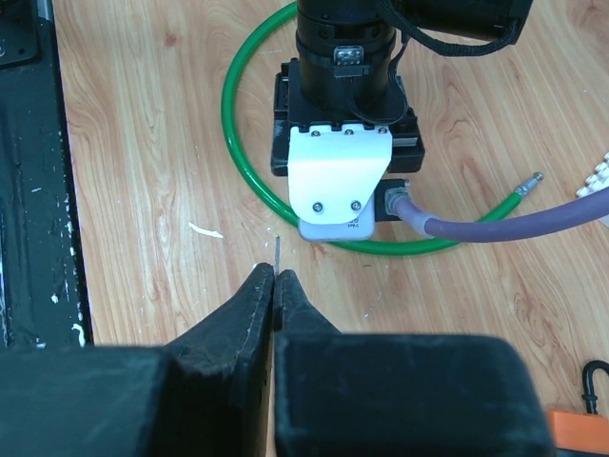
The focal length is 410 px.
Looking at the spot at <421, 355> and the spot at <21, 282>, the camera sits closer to the spot at <421, 355>.
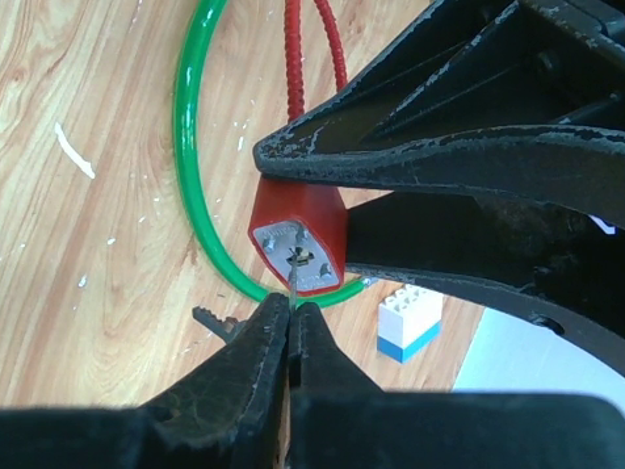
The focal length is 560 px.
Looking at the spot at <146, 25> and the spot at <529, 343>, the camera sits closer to the spot at <146, 25>.
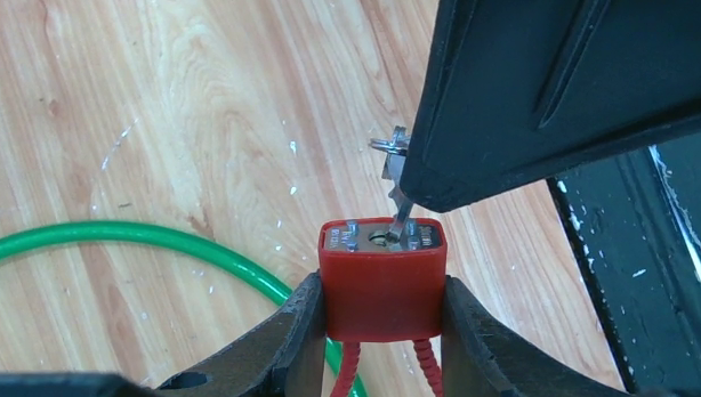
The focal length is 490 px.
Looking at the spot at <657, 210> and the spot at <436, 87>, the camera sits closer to the spot at <436, 87>.
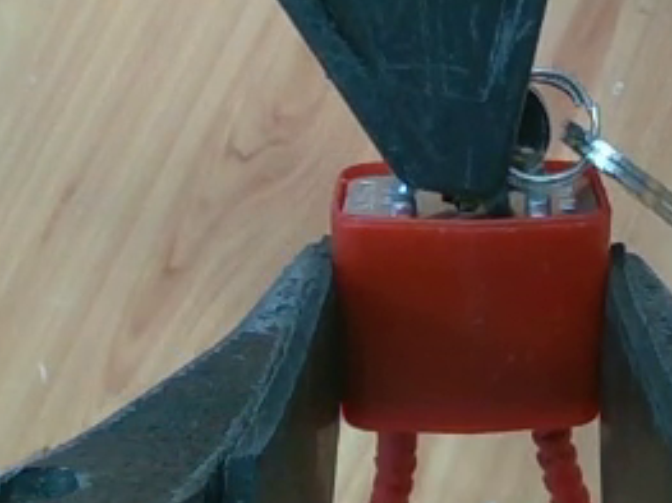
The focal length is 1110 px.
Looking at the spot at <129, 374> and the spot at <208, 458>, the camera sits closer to the spot at <208, 458>.
